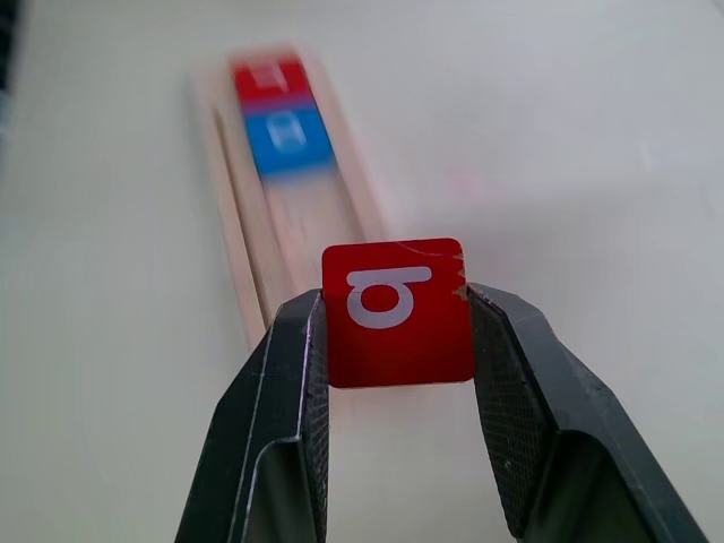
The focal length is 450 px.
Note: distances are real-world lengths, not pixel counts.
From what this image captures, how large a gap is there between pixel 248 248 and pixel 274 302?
0.025m

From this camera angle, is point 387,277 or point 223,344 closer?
point 387,277

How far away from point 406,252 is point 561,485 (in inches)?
2.23

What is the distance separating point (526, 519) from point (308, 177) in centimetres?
14.8

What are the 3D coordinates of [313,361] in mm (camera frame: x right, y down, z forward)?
(-7, 15, 75)

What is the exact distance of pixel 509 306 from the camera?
82mm

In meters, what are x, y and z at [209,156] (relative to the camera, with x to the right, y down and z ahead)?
(-0.061, -0.048, 0.185)

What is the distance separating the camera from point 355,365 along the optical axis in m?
0.095

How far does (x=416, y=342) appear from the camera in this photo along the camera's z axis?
0.311 feet

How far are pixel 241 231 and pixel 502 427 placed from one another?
0.417 ft

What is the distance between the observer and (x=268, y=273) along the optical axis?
6.53 inches

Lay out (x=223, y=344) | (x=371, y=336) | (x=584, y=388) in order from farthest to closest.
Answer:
(x=223, y=344), (x=371, y=336), (x=584, y=388)

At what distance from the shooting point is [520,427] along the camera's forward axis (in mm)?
64

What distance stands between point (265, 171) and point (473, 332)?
0.384ft

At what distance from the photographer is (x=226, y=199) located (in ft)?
0.580

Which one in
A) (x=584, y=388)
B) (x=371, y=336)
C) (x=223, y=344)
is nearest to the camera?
(x=584, y=388)

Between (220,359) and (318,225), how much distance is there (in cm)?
6.2

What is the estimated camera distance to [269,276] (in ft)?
0.542

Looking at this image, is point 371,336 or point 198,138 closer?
point 371,336

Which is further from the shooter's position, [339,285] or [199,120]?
[199,120]

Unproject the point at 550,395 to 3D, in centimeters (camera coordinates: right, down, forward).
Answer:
(2.6, 1.7, 6.0)

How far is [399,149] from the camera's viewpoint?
19.9cm

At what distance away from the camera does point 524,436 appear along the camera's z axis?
6.3cm
